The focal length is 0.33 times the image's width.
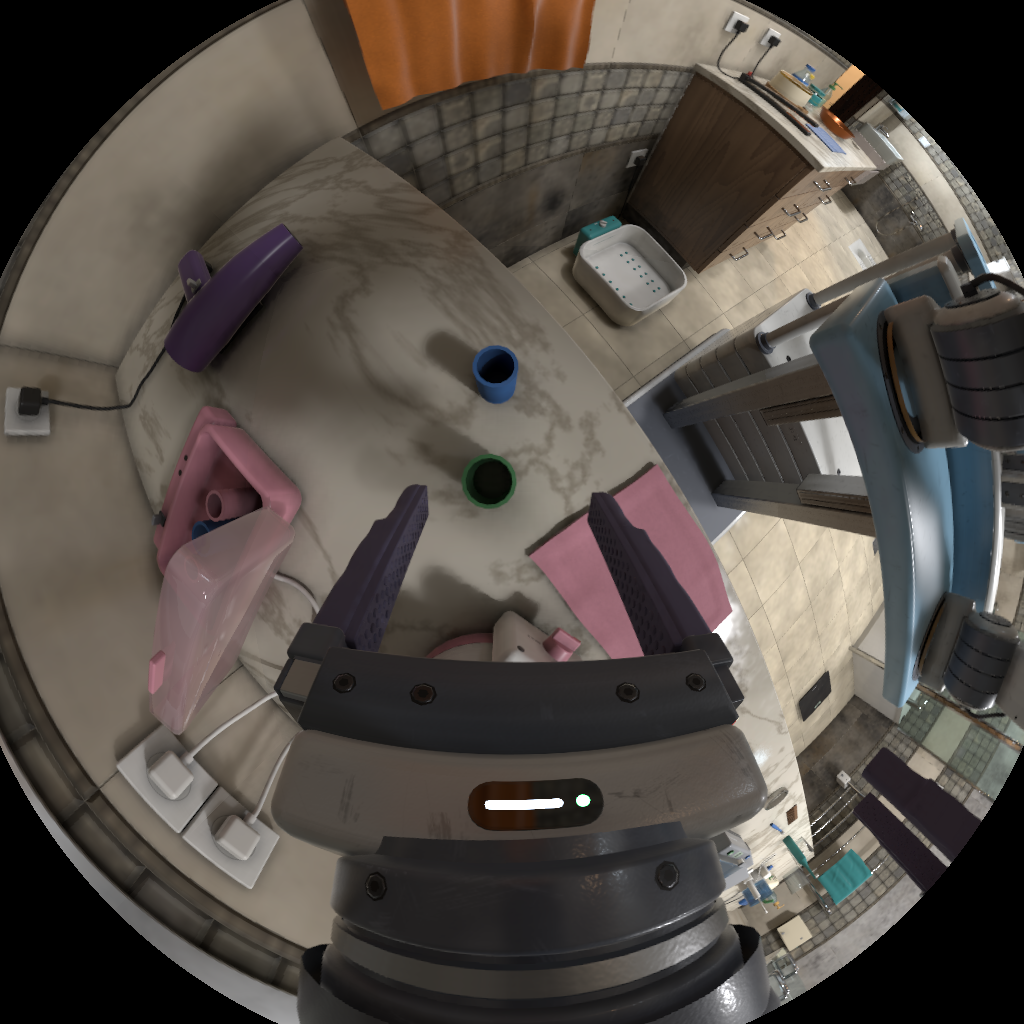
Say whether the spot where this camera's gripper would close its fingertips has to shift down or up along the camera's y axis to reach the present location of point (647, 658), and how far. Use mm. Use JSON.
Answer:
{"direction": "down", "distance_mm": 34}

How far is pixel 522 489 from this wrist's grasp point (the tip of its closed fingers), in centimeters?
13.7

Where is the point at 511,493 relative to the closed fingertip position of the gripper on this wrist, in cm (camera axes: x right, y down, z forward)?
(0.1, -0.9, 7.6)

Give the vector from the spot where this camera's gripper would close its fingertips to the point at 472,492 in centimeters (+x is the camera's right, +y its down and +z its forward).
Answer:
(-3.0, -1.1, 9.8)

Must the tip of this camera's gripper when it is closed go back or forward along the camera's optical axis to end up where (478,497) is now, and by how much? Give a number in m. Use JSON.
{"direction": "forward", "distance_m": 0.105}

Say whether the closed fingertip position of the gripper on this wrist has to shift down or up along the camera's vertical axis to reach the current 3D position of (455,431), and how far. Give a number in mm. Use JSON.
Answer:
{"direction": "up", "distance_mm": 68}

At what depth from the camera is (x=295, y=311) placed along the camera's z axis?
0.274 m

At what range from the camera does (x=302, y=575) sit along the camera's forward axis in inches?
12.08

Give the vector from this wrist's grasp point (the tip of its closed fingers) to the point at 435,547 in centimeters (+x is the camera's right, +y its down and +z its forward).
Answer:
(-7.0, 3.7, 13.9)

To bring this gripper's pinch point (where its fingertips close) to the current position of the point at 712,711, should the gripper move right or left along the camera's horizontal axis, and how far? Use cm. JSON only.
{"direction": "right", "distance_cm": 3.9}

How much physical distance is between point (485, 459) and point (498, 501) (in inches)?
1.31

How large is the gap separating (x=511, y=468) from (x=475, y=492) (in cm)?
5.7

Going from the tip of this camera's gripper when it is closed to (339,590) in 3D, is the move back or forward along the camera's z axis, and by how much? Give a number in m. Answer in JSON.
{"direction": "back", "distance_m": 0.080}

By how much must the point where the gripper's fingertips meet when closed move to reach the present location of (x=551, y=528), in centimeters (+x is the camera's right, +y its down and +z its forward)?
(3.7, 1.9, 14.0)

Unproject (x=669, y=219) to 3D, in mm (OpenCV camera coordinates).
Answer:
(605, -1124, 858)

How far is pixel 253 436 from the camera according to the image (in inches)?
11.35

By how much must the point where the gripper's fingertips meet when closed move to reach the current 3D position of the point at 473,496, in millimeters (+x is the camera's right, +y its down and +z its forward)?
(-28, -7, 87)

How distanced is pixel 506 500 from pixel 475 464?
40mm

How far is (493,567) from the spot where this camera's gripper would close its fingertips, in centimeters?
15.4

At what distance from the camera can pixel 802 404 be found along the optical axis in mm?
420
